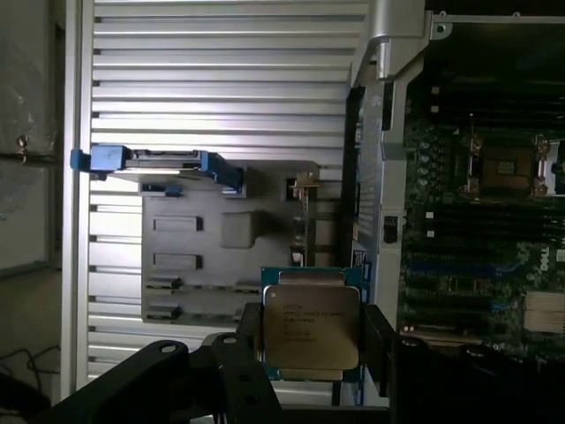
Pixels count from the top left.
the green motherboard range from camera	392 mm
